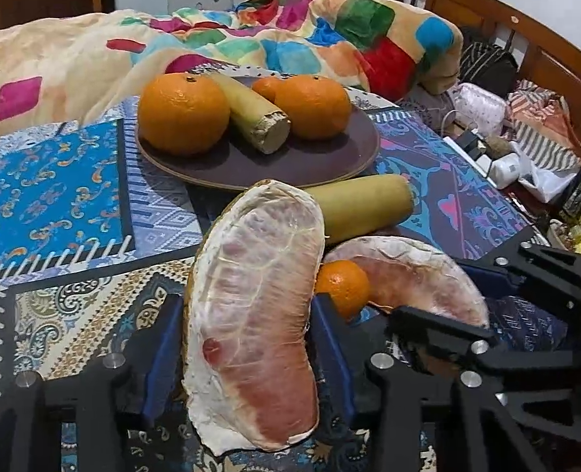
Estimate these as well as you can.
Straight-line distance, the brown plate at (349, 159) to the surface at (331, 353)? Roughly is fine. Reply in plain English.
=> About 160 millimetres, straight-line.
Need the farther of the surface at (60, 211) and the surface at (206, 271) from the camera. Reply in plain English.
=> The surface at (60, 211), by depth.
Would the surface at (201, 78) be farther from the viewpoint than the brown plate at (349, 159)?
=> no
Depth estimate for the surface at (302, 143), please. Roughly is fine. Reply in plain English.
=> Roughly 237 millimetres from the viewpoint.
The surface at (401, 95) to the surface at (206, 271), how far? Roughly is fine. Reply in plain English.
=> It comes to 631 millimetres.
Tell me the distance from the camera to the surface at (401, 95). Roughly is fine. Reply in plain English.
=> It's about 588 millimetres away.
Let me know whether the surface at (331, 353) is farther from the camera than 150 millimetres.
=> no
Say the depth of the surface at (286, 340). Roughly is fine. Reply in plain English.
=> 110 millimetres.
